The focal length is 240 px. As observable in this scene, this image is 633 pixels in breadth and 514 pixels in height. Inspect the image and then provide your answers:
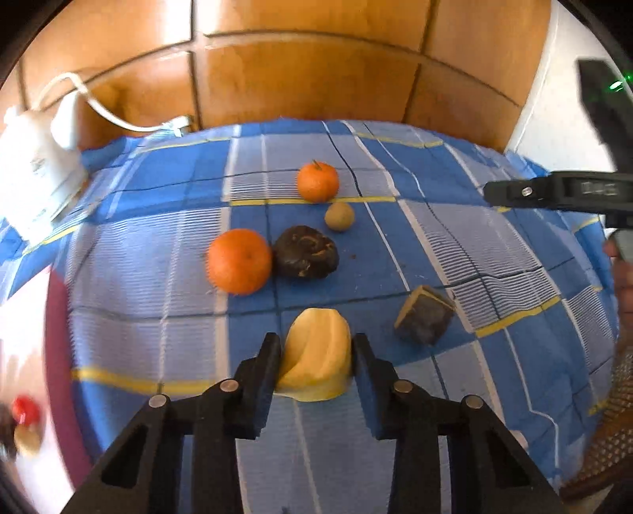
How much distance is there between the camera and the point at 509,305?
6.74 inches

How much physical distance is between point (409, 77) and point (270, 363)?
0.503 meters

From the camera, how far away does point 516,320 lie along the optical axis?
16.2cm

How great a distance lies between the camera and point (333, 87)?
0.326m

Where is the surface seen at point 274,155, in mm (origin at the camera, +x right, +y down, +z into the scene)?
(-48, -143, 262)

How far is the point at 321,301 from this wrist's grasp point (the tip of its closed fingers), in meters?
0.036

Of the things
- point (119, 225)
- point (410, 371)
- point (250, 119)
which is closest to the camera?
point (410, 371)

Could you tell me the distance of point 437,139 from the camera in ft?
1.143

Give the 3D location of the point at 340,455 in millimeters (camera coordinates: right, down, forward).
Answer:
(14, 96, 104)

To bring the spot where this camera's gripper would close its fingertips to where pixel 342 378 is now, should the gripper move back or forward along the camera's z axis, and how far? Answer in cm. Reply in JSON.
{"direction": "back", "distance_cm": 3.6}

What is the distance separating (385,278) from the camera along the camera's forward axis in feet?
0.587

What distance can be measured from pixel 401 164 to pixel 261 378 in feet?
1.012

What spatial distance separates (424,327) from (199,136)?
37.3 cm

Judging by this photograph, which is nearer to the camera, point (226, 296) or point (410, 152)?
point (226, 296)

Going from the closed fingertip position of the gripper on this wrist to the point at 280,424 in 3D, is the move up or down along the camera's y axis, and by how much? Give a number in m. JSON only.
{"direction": "down", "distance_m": 0.045}

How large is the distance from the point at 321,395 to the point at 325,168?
183mm

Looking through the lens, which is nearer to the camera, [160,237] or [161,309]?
[161,309]

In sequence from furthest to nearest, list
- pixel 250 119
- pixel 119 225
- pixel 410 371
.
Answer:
pixel 250 119
pixel 119 225
pixel 410 371

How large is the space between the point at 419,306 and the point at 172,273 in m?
0.170

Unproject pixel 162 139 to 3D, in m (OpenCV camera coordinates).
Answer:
(-0.244, -0.218, 0.288)

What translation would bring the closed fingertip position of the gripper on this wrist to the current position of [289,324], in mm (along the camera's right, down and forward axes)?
(-16, -5, 19)

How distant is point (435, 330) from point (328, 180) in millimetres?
150

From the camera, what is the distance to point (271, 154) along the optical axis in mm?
265

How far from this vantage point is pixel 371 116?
0.384m

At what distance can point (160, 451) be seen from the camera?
41 millimetres

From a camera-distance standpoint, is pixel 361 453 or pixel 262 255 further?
pixel 262 255

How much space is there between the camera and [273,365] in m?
0.092
